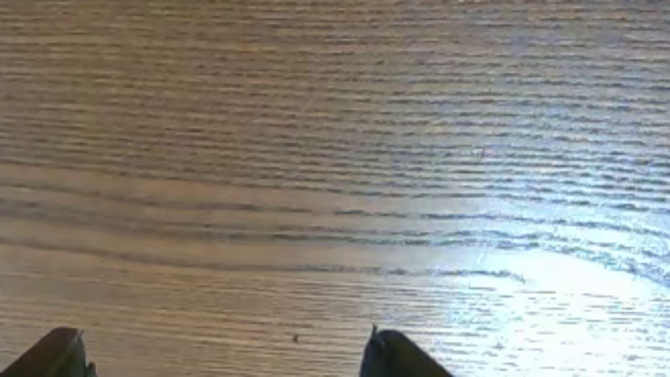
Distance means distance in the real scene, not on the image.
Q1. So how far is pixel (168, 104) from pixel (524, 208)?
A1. ~101 mm

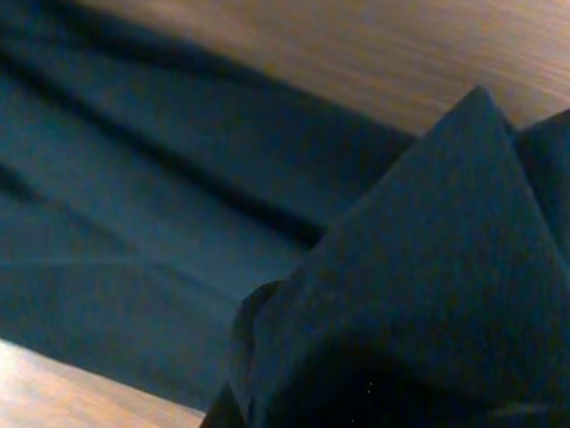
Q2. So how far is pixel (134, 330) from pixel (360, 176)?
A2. ~130 mm

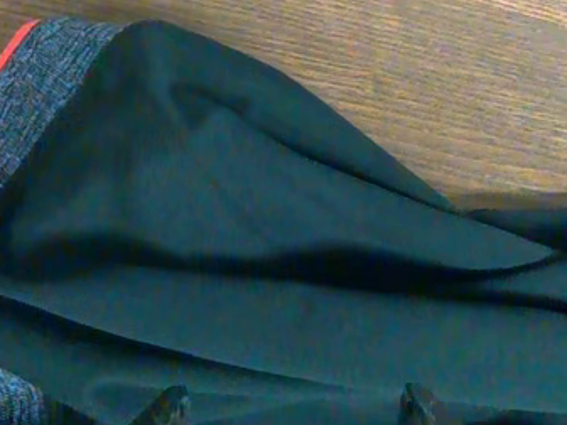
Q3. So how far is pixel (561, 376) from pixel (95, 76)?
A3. ~215 mm

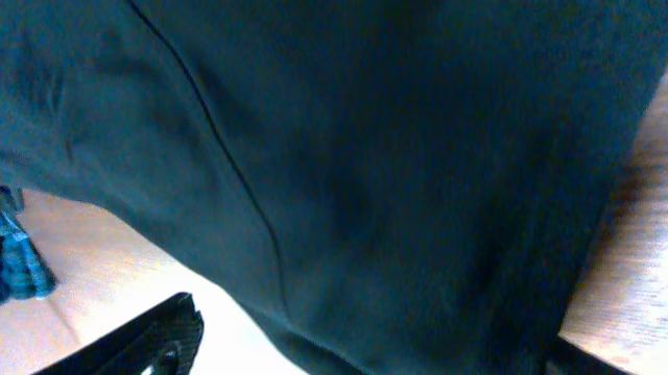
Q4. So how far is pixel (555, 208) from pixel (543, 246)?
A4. ~10 mm

